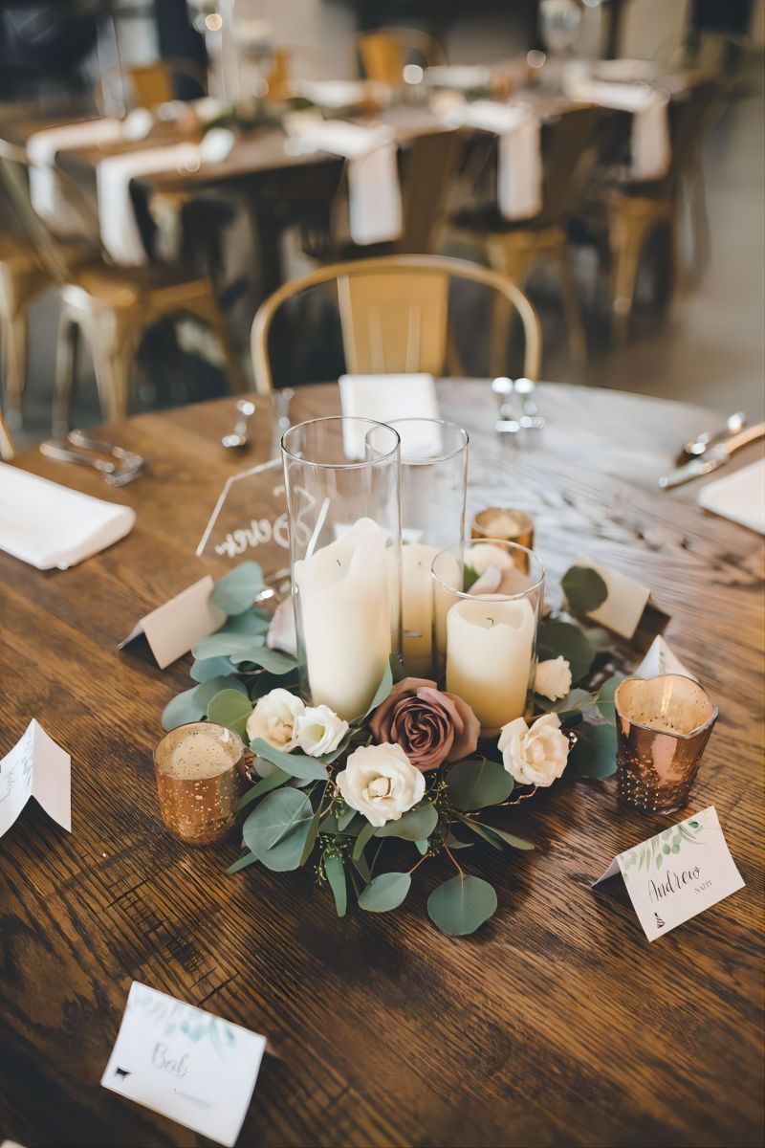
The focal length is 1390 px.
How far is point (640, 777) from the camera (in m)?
0.946
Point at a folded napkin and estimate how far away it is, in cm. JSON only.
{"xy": [136, 167], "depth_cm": 261.2}
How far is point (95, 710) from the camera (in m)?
1.071
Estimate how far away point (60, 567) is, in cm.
126.2
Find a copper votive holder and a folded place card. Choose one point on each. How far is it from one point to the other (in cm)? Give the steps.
Copper votive holder: at (661, 739), depth ≈ 91.9 cm
Folded place card: at (677, 872), depth ≈ 89.9 cm
Difference in the image plane ≈ 8.4 cm
Depth difference = 91.9 - 89.9 = 2.0 cm
Straight-line distance = √(difference in the image plane² + depth difference²) = √(8.4² + 2.0²) = 8.6 cm
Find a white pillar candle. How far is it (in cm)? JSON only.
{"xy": [345, 619], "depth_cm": 92.4}
